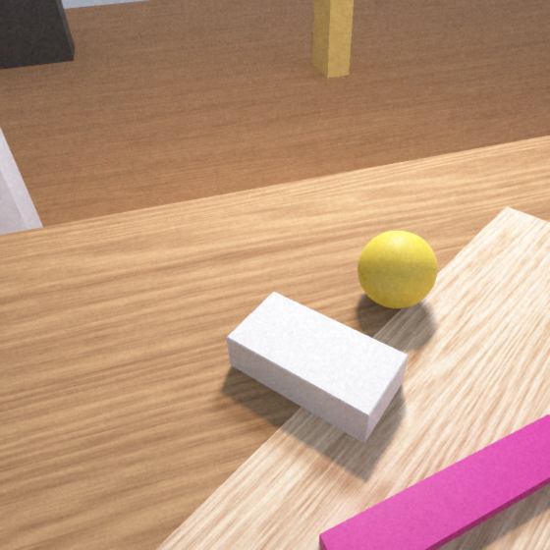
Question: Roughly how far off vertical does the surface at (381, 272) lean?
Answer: ~29°

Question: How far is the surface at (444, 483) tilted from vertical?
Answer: ~90°

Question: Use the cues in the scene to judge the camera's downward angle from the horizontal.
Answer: ~41°

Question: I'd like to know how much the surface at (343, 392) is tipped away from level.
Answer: ~0°

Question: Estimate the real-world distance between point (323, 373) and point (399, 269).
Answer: ~92 mm

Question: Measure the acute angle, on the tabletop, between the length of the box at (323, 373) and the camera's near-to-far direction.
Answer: ~52°

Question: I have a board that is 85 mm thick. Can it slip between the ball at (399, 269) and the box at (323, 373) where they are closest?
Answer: no

